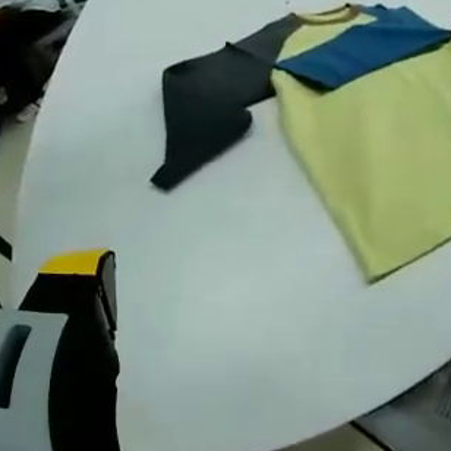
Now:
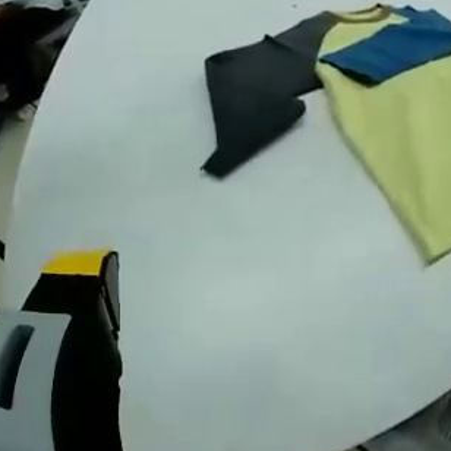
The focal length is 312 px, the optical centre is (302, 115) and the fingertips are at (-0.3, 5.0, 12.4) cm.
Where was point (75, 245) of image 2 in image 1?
[73, 245]
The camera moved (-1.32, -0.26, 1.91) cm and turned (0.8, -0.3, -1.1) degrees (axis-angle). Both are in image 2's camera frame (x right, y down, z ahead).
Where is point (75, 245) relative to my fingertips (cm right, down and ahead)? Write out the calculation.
In image 1: (73, 245)
Lens distortion: too large to triangulate
Estimated depth ≈ 20.6 cm
Right of the camera ≈ -20.4 cm
Down from the camera ≈ 11.6 cm
Offset = (right, down, depth) - fingertips = (-20.4, 11.6, 20.6) - (-0.3, 5.0, 12.4) = (-20.1, 6.6, 8.2) cm
Between the fingers? no
